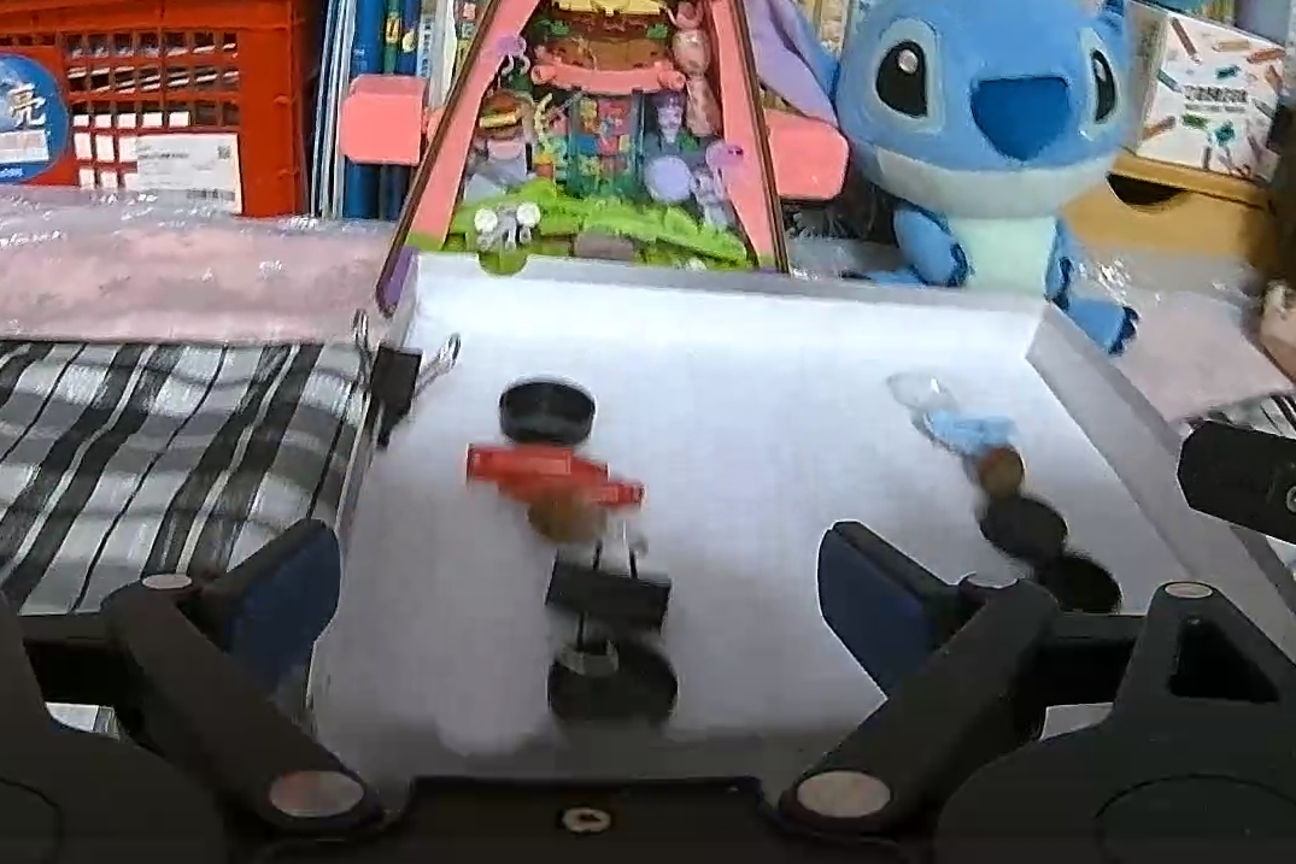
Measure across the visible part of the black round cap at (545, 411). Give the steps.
Real size: about 3.3 cm
Opposite edges: (498, 407), (594, 416)
Size in the image = sqrt((594 - 498)^2 + (416 - 407)^2) = 96 px
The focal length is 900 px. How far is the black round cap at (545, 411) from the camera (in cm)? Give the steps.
Depth = focal length * real size / size in the image = 900 * 3.3 / 96 = 30.9 cm
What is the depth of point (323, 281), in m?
0.392
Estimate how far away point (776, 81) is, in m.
0.405
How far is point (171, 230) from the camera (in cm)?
41.1
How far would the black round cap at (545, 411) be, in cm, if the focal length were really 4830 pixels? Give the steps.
Depth = focal length * real size / size in the image = 4830 * 3.3 / 96 = 166.0 cm
